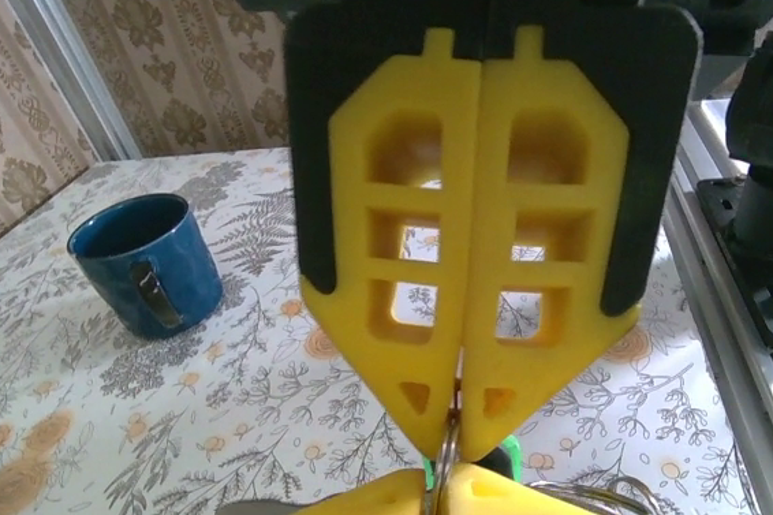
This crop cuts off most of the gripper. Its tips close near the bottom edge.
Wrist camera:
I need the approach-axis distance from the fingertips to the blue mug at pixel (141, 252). About 272 millimetres.
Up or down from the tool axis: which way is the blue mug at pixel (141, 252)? Down.
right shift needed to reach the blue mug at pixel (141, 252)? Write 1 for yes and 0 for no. 0
